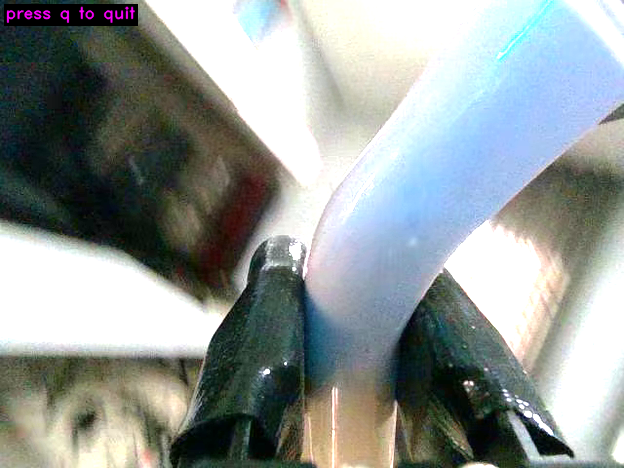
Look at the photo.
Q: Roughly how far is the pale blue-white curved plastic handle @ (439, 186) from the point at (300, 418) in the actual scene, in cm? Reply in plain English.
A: I get 4.1cm.
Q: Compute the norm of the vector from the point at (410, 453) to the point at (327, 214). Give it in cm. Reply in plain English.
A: I get 4.6cm.
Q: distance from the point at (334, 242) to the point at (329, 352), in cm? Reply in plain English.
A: Somewhere around 2.1cm.
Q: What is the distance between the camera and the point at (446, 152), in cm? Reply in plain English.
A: It's 6.0cm away.
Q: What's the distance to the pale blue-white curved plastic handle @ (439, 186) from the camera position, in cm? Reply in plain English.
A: Around 6.0cm.
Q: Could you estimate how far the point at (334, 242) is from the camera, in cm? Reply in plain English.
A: It's roughly 6.5cm from the lens.
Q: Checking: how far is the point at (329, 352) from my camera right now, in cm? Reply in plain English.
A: Estimated at 7.0cm.
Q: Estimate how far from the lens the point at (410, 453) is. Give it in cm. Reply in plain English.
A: Somewhere near 7.1cm.
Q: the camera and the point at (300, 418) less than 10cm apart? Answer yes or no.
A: yes
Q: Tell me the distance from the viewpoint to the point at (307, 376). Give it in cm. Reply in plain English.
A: About 7.5cm from the camera.
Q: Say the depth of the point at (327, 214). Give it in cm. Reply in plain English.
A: Close to 7.0cm.
